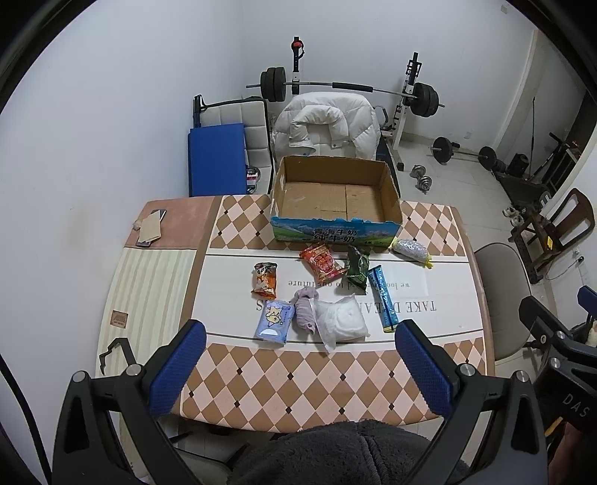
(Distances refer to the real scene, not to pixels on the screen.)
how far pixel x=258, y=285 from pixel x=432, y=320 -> That's roughly 445mm.
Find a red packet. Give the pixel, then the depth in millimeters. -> x=323, y=261, 559mm
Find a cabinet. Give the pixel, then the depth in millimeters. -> This photo doesn't show any cabinet.
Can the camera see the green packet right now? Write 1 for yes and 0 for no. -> 1
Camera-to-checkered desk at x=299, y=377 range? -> It's 449mm away.
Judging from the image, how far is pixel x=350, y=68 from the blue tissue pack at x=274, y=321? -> About 2089mm, straight-line.
